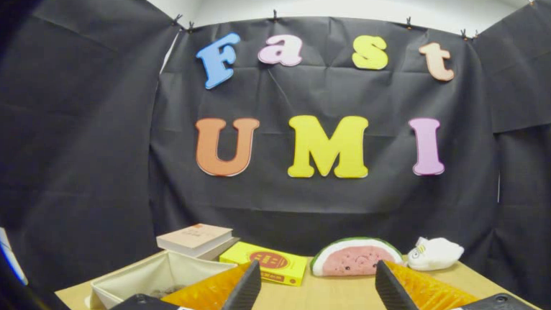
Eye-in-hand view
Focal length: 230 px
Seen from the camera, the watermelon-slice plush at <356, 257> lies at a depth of 62.1 centimetres.
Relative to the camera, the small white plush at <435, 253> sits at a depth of 53.8 centimetres.
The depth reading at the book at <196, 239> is 69.9 centimetres.
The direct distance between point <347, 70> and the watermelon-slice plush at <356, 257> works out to 96.6 centimetres.
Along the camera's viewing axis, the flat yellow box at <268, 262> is 65.2 centimetres out.
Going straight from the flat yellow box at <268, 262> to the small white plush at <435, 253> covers 53.6 centimetres.
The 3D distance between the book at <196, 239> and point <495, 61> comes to 170.7 centimetres.
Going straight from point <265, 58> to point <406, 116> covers 80.5 centimetres.
